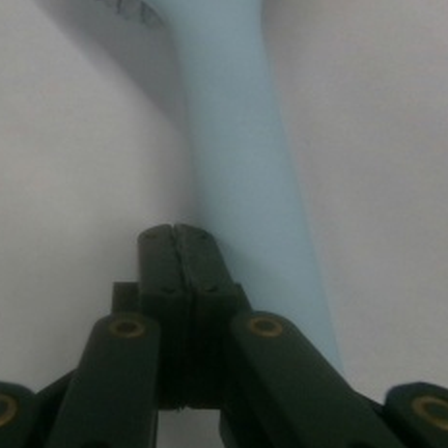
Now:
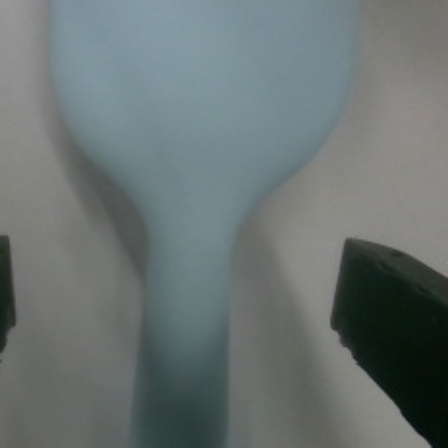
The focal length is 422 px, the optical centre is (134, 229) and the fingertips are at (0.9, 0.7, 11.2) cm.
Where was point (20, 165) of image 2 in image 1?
[24, 43]
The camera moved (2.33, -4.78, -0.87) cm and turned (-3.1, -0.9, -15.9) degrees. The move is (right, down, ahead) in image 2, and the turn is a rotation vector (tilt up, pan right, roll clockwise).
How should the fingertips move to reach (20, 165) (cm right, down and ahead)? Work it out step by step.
Match in image 1: (24, 43)
Lens distortion: small
Without the rotation = (24, 43) rotated by (3.1, 0.9, 15.9) degrees = (88, -7)
Disparity in y = -7 − 165 = -172 px
Pixels from centre = -7 − 229 = -236 px
Depth = (focal length × move down − pixels from centre × move ahead) / disparity = (422 × (-4.78) − (-236) × (-0.87)) / (-172) = (-2017.16 − 205.32) / (-172) = -2222.48 / (-172) = 12.9 cm
Right of the camera = (x − centre x) × depth / focal length = (20 − 134) × 12.9 / 422 = -3.5 cm
Down from the camera = (y − centre y) × depth / focal length = (165 − 229) × 12.9 / 422 = -2.0 cm
Offset = (right, down, depth) − fingertips = (-3.5, -2.0, 12.9) − (0.9, 0.7, 11.2) = (-4.4, -2.7, 1.7) cm
Would closing now pinch that exact spot? no
